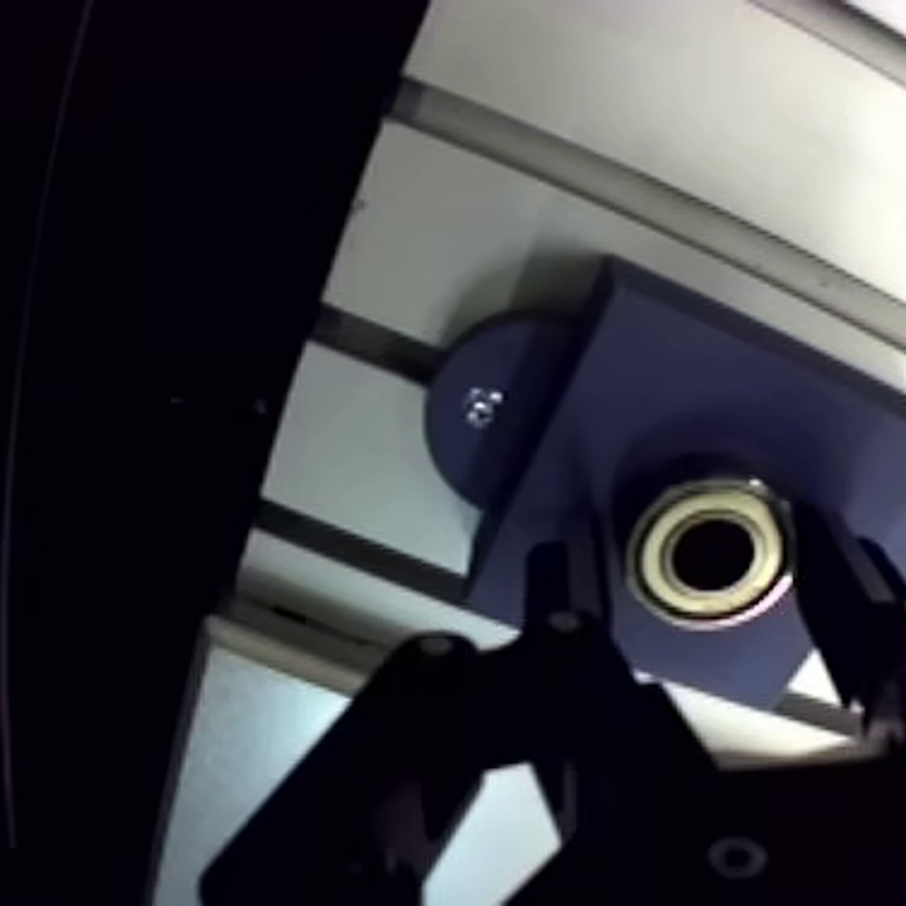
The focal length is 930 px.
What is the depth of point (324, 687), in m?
0.216
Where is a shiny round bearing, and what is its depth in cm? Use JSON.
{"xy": [707, 545], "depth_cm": 17.6}
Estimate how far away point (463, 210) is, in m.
0.178
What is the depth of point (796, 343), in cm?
18.3
